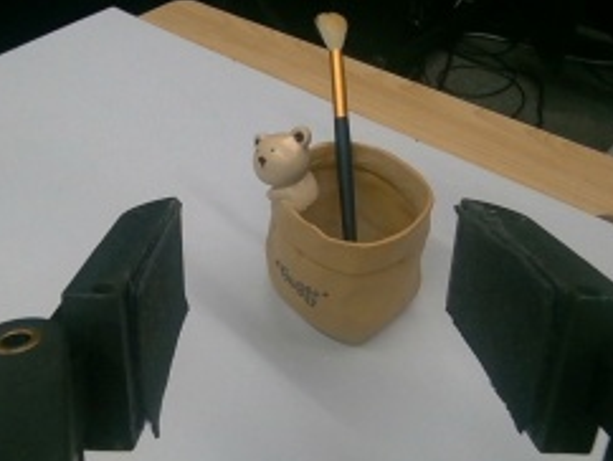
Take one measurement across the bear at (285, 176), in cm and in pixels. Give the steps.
Physical size ≈ 3.3 cm
Endpoints: (279, 132), (289, 202)
Apparent size = √((289 − 279)² + (202 − 132)²) = 71 px
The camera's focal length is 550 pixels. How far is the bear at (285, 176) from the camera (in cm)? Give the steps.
Distance from the camera = focal length × physical size / apparent size = 550 × 3.3 / 71 = 25.6 cm
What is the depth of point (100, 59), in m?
0.539
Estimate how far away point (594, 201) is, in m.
0.384
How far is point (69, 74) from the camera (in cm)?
52.1
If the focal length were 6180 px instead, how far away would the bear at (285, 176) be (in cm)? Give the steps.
Distance from the camera = focal length × physical size / apparent size = 6180 × 3.3 / 71 = 287.2 cm
